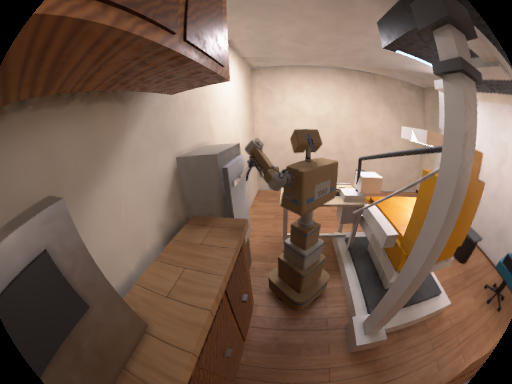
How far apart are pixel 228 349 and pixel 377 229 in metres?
1.32

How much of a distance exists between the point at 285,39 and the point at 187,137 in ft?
7.01

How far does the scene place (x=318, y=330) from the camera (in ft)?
3.69

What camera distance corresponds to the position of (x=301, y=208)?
1020mm

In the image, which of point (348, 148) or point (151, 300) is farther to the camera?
point (348, 148)

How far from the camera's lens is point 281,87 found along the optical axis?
326.0cm

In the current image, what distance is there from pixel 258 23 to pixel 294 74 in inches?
77.89

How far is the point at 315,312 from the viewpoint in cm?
131.2

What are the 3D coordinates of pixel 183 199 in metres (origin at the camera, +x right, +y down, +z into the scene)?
(-0.537, 0.056, 1.198)

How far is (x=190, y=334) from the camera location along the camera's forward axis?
1.319ft

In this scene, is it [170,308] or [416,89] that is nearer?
[170,308]

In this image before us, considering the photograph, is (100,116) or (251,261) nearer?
(100,116)

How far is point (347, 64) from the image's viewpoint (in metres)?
2.51

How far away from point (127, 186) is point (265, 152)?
3460 millimetres

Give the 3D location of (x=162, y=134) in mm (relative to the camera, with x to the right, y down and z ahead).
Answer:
(-584, -359, 925)

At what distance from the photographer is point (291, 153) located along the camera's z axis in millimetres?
3818

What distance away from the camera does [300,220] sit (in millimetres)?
1300

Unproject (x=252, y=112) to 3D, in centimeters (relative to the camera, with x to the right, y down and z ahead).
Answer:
(-7.7, -174.6, 350.8)

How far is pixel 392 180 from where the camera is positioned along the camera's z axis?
3.53m

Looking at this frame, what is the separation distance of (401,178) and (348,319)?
4.10 metres

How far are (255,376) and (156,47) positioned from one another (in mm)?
1866

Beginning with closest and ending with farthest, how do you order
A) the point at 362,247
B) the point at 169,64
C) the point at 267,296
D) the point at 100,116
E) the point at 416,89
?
the point at 169,64
the point at 100,116
the point at 267,296
the point at 362,247
the point at 416,89

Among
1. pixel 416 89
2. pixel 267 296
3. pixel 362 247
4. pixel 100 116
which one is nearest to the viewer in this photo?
pixel 100 116
